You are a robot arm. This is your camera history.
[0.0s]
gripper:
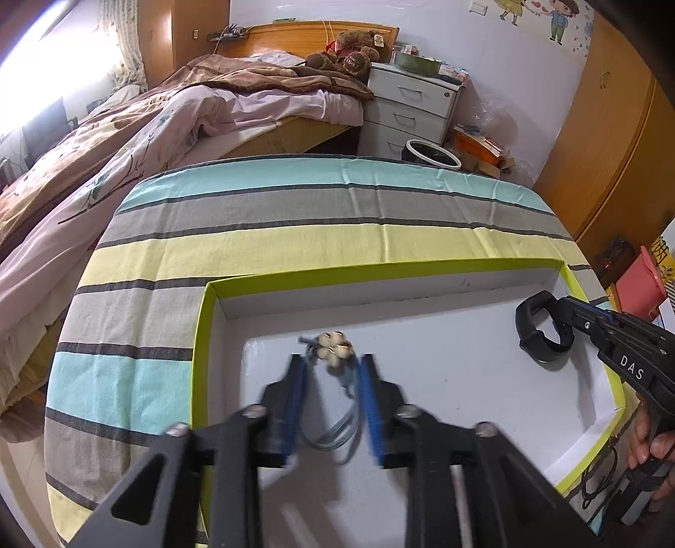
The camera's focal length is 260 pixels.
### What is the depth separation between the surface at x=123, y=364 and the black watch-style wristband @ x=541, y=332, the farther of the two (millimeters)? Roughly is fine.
20 millimeters

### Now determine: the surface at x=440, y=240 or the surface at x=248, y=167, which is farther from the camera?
the surface at x=248, y=167

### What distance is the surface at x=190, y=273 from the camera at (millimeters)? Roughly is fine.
159 millimeters

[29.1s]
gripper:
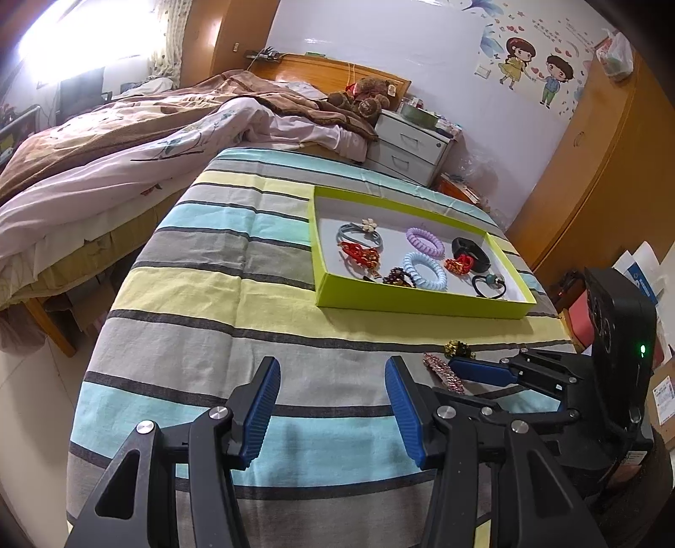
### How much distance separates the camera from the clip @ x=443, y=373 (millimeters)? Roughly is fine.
184 millimeters

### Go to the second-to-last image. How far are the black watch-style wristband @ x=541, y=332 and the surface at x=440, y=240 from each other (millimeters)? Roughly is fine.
112 millimeters

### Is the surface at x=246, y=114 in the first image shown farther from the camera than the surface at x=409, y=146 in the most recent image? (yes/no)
no

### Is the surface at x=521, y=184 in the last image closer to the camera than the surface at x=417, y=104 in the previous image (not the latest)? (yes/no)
no

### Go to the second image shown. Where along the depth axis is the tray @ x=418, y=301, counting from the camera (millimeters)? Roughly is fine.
211 millimeters

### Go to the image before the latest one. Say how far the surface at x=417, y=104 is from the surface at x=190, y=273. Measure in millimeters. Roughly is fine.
1150 millimeters

